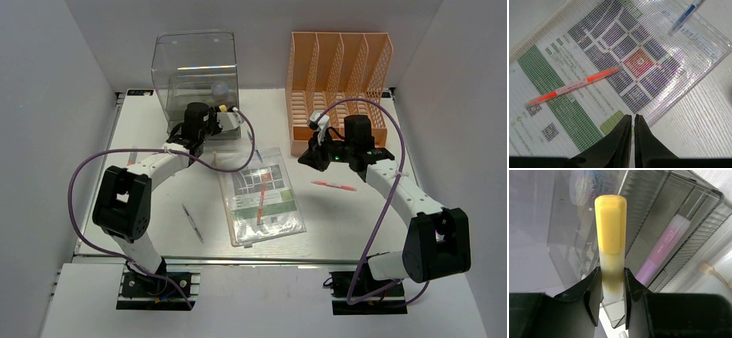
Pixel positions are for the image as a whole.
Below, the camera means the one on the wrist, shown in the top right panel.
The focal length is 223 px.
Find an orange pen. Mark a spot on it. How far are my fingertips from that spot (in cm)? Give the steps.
Where the fingertips would meet: at (633, 120), depth: about 14.9 cm
Orange pen: at (572, 88), depth: about 31.6 cm
Forward = object depth - fingertip depth = 31.6 - 14.9 = 16.7 cm
Right of the fingertips: about -9.4 cm
Down from the fingertips: about -2.7 cm
Distance = sqrt(forward^2 + right^2 + down^2) = sqrt(16.7^2 + (-9.4)^2 + (-2.7)^2) = 19.4 cm
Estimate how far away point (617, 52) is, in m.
0.325
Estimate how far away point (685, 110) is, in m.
0.297
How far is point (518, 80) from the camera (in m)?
0.337
